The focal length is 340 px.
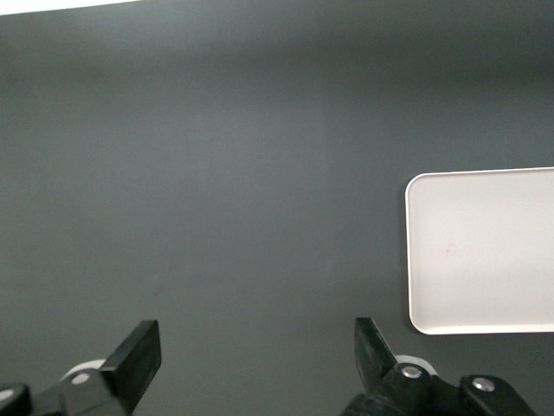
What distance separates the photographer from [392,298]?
1.827 feet

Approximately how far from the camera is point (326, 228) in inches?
22.05

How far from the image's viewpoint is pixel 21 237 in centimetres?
59.4

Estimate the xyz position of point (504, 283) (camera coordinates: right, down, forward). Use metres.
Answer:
(0.367, 0.116, 0.545)

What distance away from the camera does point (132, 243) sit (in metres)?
0.58

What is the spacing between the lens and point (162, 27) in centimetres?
56.5

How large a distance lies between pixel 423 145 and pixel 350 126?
0.403 ft

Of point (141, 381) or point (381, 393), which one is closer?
point (381, 393)

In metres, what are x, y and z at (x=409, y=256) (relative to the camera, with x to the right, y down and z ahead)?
(0.213, 0.073, 0.551)

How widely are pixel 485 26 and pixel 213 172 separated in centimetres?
49.6

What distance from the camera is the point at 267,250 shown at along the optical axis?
567 millimetres

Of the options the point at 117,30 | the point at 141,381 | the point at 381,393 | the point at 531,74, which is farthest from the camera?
the point at 117,30

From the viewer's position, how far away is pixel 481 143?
0.54 metres

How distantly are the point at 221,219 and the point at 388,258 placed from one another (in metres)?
0.29

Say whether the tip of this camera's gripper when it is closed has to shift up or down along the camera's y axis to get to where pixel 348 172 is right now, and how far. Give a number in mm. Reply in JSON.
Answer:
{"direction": "up", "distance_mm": 119}

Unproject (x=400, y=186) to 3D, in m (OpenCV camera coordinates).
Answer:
(0.199, -0.042, 0.551)

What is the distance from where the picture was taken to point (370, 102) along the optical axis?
1.797 feet

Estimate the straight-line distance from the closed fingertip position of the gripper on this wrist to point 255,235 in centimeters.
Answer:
40.5

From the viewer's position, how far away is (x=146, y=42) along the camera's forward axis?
0.57 meters

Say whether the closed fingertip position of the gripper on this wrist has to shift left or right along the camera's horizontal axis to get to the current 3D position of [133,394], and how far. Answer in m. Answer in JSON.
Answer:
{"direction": "left", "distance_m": 0.041}

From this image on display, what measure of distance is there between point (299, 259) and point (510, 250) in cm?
34.4

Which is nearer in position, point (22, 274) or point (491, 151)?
point (491, 151)

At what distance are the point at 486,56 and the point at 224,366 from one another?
67.0 centimetres

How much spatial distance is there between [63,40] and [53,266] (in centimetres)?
39.4

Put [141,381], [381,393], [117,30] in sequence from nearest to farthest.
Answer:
[381,393], [141,381], [117,30]

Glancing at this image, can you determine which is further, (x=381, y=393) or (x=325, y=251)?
(x=325, y=251)

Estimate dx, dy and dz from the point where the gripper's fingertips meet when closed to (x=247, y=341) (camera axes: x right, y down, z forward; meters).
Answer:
(-0.043, 0.168, 0.411)
